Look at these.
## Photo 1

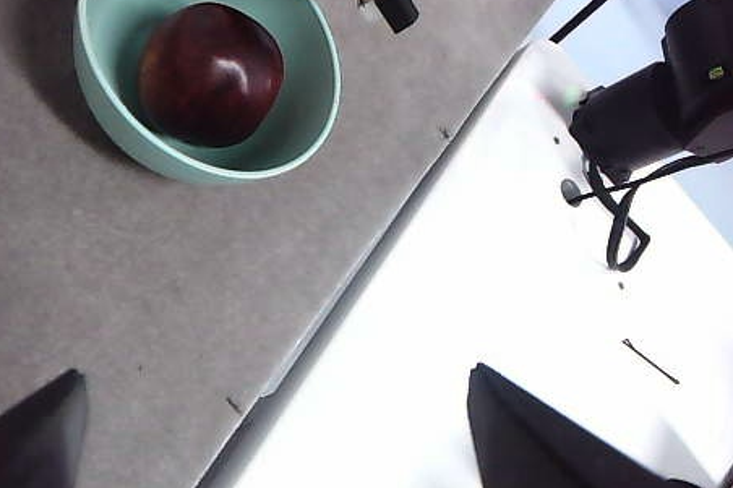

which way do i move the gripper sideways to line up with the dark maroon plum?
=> left
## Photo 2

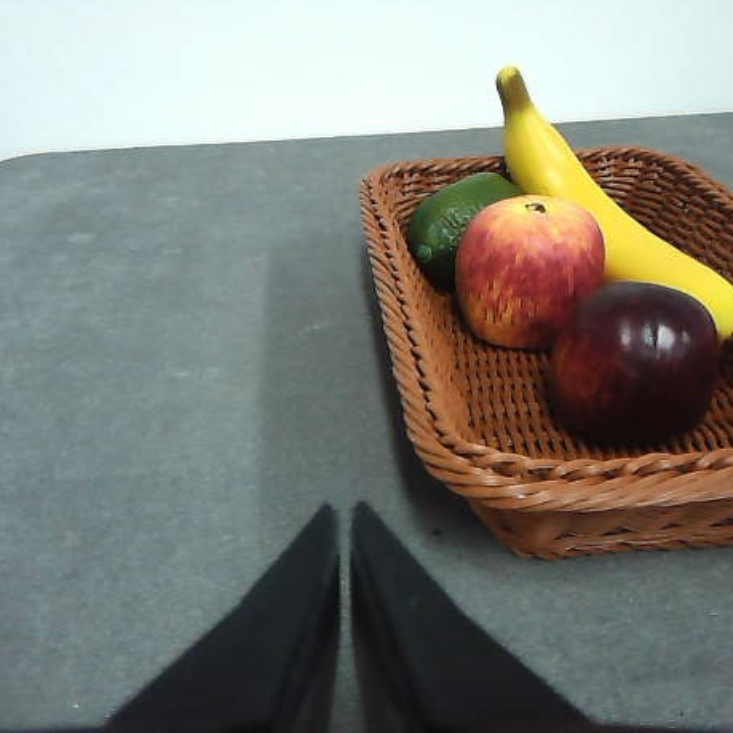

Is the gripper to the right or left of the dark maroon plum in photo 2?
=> left
